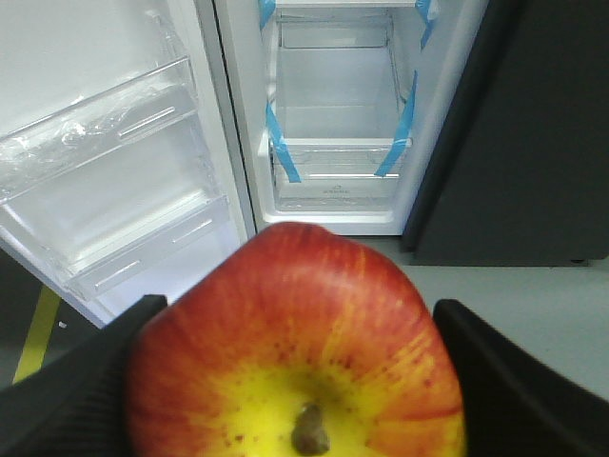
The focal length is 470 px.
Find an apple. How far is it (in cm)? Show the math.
Position in the image: (295, 323)
Opposite edges: (139, 339), (441, 339)
Size in pixels = 441 - 139 = 302 px
Real size: about 5.8 cm
Depth = focal length * real size / size in pixels = 470 * 5.8 / 302 = 9.0 cm
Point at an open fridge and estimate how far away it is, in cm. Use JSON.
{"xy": [333, 115], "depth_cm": 129.8}
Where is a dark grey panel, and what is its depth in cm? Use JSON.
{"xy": [534, 132], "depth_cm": 76.6}
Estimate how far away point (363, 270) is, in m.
0.093
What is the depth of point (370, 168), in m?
1.024
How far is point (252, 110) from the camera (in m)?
0.844
